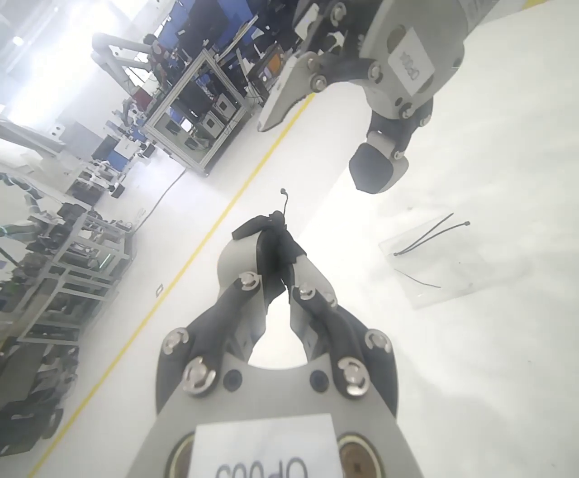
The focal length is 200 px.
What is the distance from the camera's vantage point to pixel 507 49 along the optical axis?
381mm

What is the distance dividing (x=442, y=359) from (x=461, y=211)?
21.3cm

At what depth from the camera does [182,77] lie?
2.515m

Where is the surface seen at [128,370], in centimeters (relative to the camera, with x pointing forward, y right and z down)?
(189.9, -141.3, 125.0)

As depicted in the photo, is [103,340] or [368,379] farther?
[103,340]

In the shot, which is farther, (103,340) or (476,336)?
(103,340)

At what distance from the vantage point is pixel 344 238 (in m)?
0.406

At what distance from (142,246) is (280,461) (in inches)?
154.35

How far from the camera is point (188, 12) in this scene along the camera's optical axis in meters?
2.361

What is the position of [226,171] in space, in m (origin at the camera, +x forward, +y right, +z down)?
(2.664, -0.688, -0.869)

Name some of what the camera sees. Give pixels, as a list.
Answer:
- tie [286, 201]

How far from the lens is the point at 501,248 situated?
26.1 centimetres

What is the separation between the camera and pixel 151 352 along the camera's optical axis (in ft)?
5.923

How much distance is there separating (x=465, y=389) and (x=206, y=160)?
3235 millimetres

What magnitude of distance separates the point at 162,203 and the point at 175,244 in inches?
61.39

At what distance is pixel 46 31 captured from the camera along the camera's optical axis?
14.010 feet

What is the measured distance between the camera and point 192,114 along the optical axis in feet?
9.344

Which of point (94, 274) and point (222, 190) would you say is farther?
point (94, 274)
